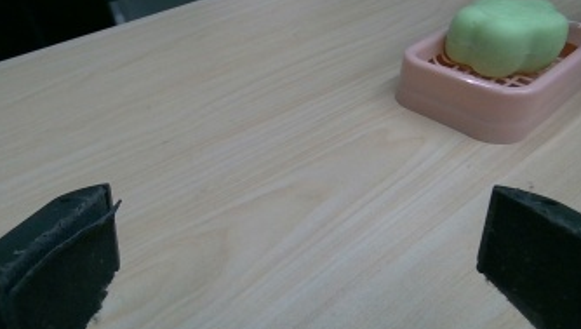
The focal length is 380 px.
Locate the soap and estimate the distance from the camera (cm). If it isn't there, say "null".
(505, 35), 23 centimeters
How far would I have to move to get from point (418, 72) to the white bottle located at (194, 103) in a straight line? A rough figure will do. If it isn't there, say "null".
null
